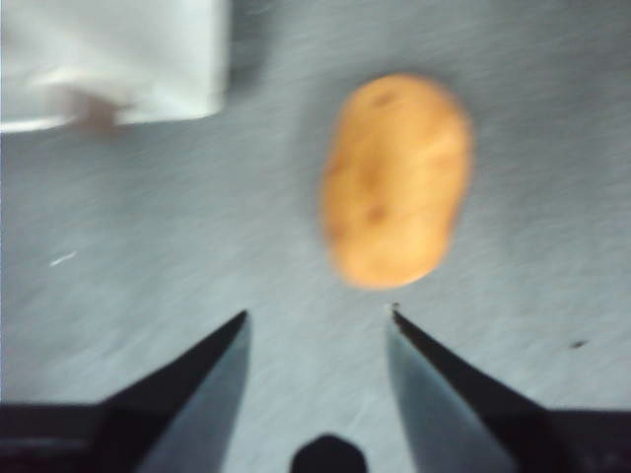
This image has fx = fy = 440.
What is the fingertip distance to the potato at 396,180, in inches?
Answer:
3.1 in
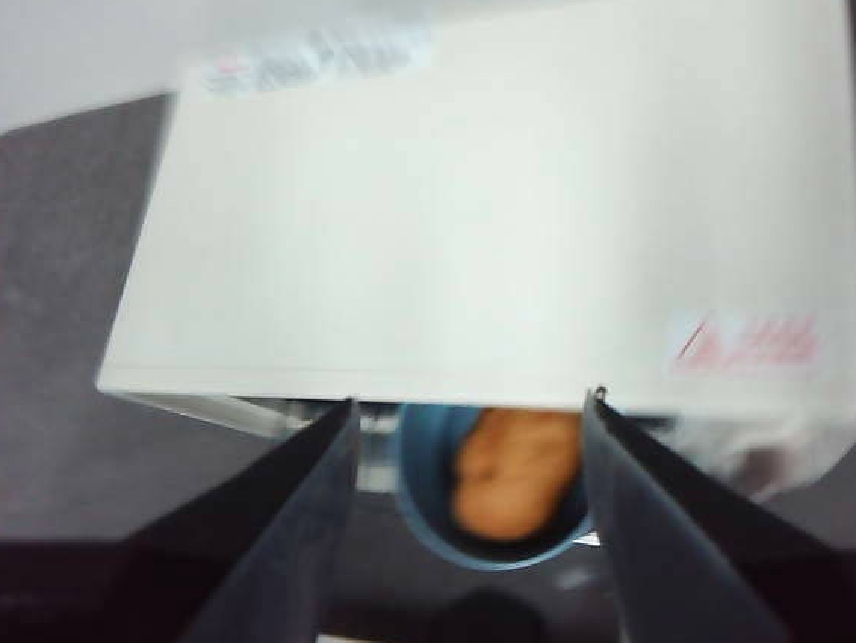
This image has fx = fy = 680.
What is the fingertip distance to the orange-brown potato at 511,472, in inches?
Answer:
8.2 in
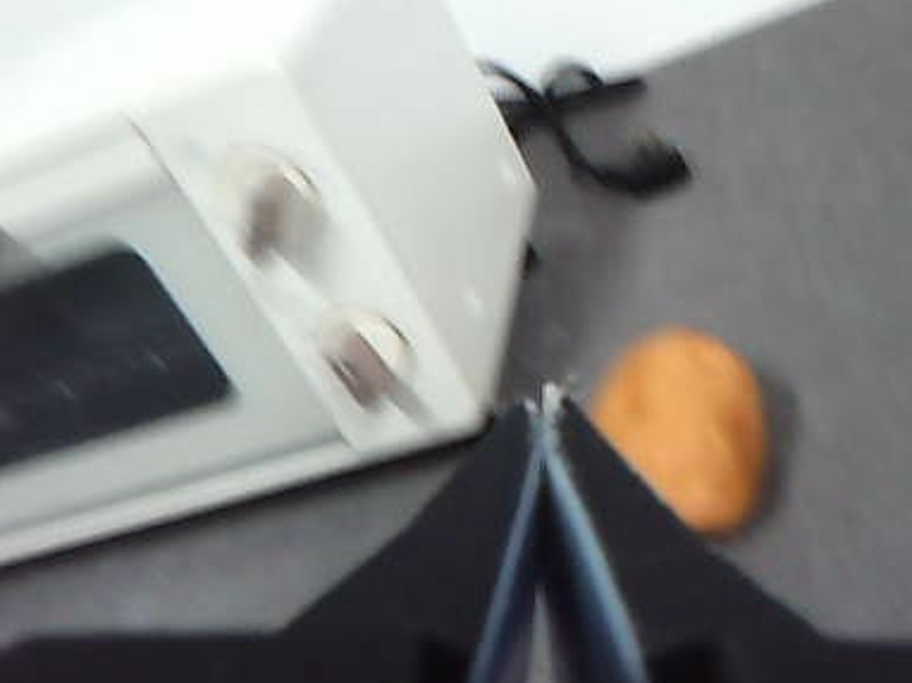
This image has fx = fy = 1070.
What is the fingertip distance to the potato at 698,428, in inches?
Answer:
9.8 in
